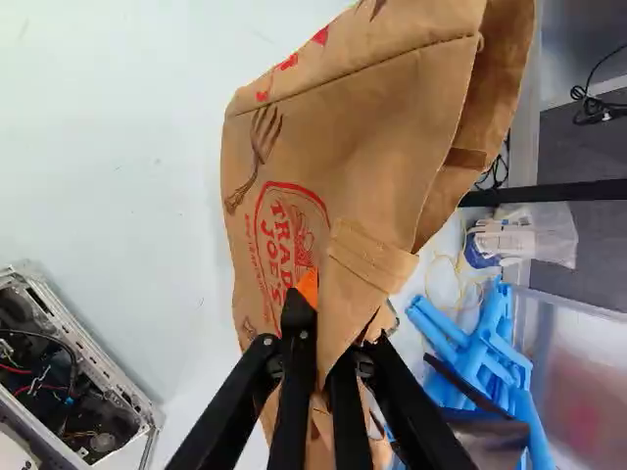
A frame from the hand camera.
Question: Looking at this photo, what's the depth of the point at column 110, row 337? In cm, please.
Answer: The depth of the point at column 110, row 337 is 65.1 centimetres.

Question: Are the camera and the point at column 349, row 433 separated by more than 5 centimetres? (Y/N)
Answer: Y

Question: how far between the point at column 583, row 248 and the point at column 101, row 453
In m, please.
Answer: The straight-line distance between the point at column 583, row 248 and the point at column 101, row 453 is 1.731 metres.

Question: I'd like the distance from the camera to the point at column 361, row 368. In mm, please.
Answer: From the lens, the point at column 361, row 368 is about 119 millimetres away.

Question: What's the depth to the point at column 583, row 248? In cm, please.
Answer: The point at column 583, row 248 lies at roughly 92.9 centimetres from the camera.

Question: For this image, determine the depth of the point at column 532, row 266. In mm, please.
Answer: Seen from the camera, the point at column 532, row 266 lies at a depth of 1117 millimetres.

